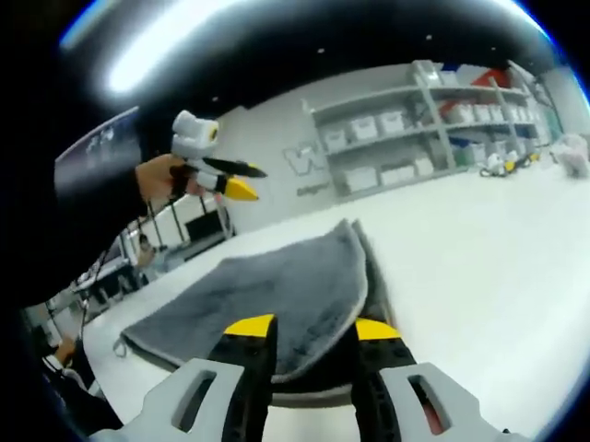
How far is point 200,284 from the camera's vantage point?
344mm

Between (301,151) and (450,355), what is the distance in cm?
287.9

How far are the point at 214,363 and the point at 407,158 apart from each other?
2965 millimetres

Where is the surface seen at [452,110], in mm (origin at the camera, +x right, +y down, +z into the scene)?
(1971, -1624, 1757)

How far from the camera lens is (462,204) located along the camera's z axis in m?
0.35

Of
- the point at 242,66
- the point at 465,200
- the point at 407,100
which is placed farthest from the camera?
the point at 407,100

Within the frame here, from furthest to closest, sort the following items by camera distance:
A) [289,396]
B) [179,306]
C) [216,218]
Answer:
[216,218] > [179,306] > [289,396]

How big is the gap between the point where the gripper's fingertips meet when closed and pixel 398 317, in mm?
66

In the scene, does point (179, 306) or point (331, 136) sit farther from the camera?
point (331, 136)

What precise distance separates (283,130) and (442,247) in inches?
114.84

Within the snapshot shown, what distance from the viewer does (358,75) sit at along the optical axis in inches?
89.26

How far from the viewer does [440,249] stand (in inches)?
8.44

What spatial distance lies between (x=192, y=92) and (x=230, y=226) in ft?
6.98

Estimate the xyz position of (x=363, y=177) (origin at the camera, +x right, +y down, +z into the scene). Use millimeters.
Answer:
(677, -636, 2266)

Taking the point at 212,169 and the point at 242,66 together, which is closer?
the point at 212,169

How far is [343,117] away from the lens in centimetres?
240.4

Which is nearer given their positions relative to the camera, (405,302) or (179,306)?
(405,302)

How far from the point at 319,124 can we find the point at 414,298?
283.1cm

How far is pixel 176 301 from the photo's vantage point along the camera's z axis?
0.28 metres

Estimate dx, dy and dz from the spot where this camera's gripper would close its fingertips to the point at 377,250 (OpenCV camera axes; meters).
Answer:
(0.096, -0.022, 0.161)

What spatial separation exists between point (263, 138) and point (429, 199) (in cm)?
275.5

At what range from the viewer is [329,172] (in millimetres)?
2075

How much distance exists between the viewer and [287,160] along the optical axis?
8.980 feet

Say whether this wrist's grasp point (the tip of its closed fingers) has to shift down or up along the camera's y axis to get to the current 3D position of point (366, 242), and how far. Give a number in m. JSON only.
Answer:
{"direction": "up", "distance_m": 0.037}

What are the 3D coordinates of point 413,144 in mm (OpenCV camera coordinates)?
(1520, -1233, 2342)

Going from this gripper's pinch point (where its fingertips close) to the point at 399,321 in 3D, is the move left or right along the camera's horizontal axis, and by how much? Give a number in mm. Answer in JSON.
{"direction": "right", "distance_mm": 62}

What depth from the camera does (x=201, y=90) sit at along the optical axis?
1.88 meters
